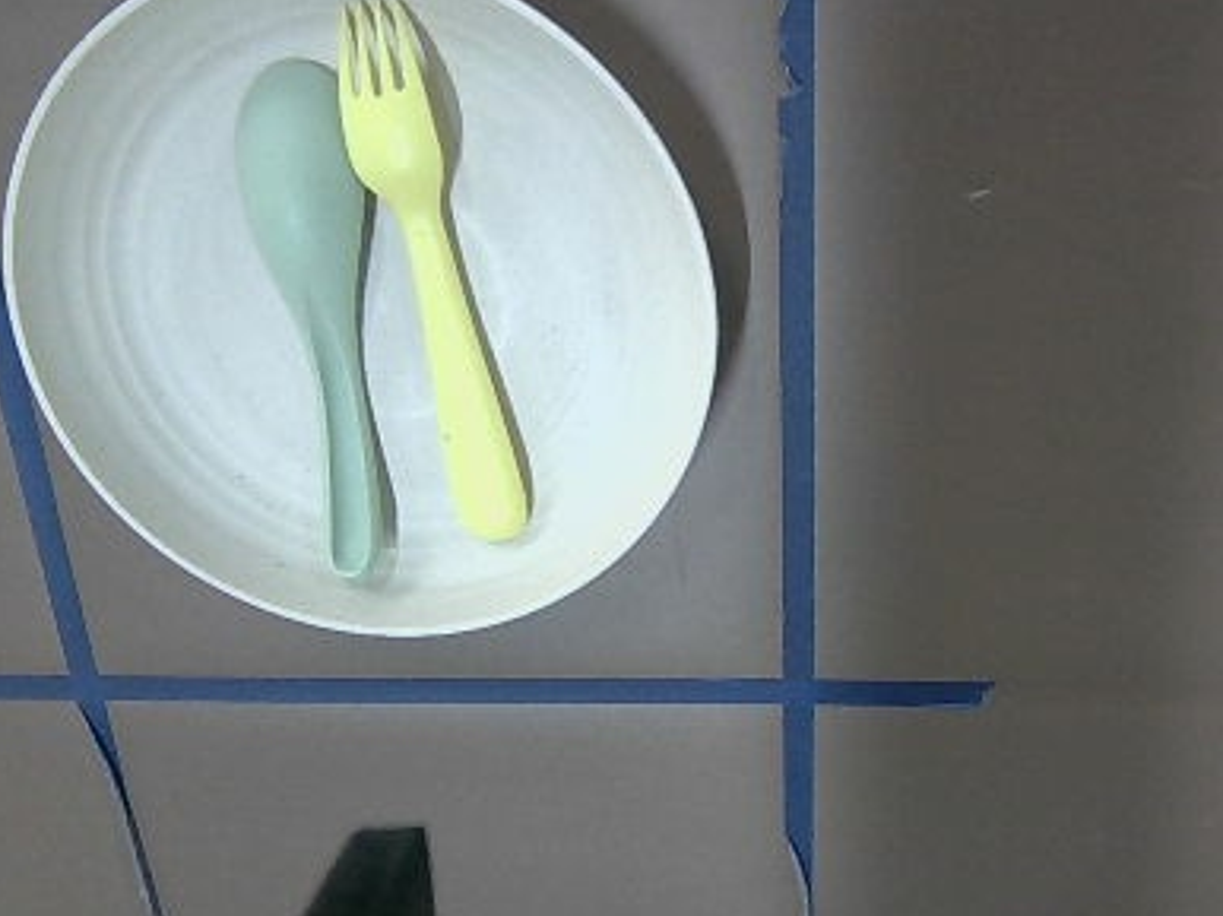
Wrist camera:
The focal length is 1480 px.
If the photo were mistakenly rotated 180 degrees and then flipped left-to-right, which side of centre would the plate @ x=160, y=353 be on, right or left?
Left.
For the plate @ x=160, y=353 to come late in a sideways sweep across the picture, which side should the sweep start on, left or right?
Right.
